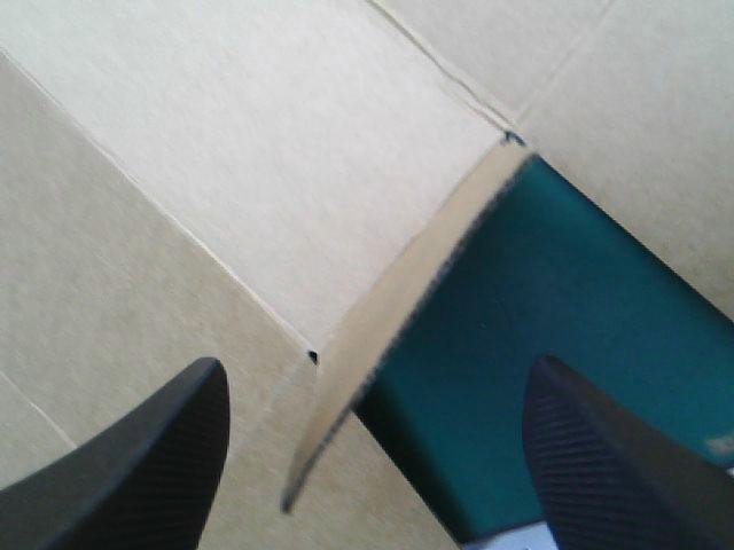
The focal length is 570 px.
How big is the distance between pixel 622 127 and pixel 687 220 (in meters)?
0.031

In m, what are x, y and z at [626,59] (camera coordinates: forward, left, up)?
(0.151, -0.069, 0.050)

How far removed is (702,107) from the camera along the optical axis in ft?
0.482

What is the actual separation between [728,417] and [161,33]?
0.223 metres

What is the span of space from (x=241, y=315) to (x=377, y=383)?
0.194ft

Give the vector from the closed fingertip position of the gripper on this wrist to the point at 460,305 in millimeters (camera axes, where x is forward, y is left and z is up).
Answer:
(65, -30, 13)

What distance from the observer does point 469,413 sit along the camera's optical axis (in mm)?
197

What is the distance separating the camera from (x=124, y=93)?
0.221 metres

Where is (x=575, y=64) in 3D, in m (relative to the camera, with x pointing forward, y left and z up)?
(0.157, -0.057, 0.050)

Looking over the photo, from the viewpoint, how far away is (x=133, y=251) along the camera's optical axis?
236 mm

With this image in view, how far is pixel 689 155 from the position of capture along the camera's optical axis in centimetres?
15.1

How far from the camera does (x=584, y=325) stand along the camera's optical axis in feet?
0.569

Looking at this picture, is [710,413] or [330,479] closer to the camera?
[710,413]

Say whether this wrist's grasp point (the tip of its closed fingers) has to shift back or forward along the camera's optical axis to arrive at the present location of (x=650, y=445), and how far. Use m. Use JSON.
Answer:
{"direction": "back", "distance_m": 0.039}

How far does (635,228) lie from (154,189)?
0.173m

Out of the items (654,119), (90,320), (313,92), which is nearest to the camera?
(654,119)

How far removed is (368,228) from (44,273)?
0.557ft

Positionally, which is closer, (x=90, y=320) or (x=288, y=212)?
(x=288, y=212)

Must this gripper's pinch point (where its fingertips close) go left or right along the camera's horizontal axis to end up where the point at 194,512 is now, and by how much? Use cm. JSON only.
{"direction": "left", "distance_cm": 3.2}

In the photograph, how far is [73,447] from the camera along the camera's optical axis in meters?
0.306

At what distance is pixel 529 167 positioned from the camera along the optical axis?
16.8 cm

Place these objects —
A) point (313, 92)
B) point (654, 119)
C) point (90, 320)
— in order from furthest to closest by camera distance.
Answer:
point (90, 320) > point (313, 92) > point (654, 119)

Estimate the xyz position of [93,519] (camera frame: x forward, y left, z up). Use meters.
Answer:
(0.066, 0.032, -0.032)

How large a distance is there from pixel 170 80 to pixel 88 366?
14.8cm

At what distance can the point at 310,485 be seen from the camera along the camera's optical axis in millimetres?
234

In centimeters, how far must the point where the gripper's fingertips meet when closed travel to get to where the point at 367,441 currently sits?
10.1

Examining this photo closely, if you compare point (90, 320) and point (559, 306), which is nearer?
point (559, 306)
